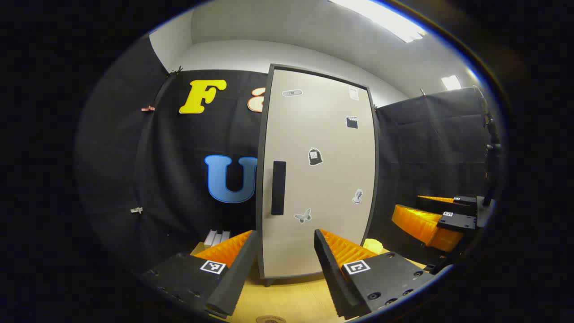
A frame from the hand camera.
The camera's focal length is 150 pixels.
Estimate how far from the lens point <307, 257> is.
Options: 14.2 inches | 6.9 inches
14.2 inches
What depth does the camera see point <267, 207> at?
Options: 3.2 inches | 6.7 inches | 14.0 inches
14.0 inches
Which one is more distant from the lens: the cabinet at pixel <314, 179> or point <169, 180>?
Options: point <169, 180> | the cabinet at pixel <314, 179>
point <169, 180>
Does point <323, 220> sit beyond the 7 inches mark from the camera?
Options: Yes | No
Yes
